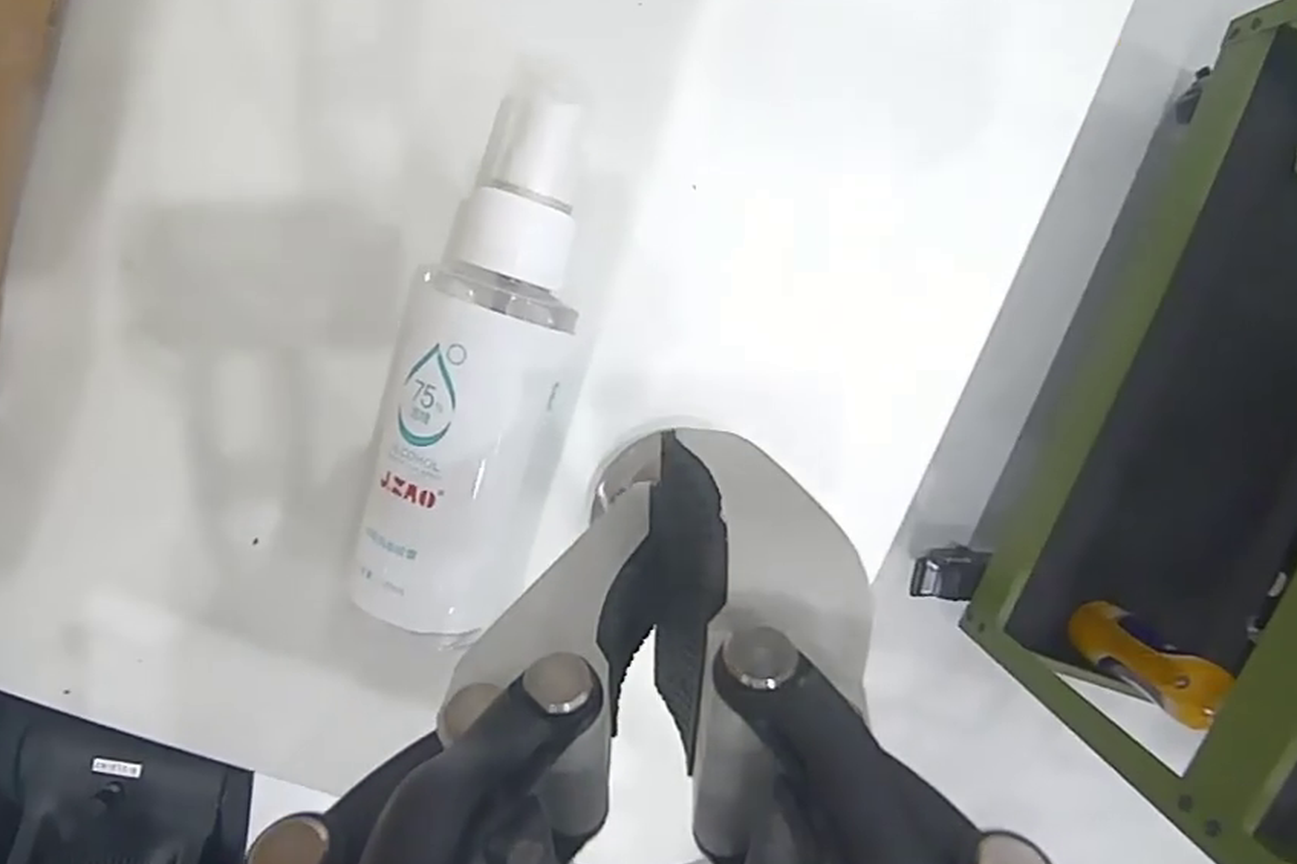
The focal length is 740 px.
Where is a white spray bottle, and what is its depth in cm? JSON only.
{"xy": [488, 334], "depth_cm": 16.9}
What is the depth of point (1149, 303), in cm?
67.5
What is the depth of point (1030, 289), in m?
0.813
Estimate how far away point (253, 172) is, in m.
0.193
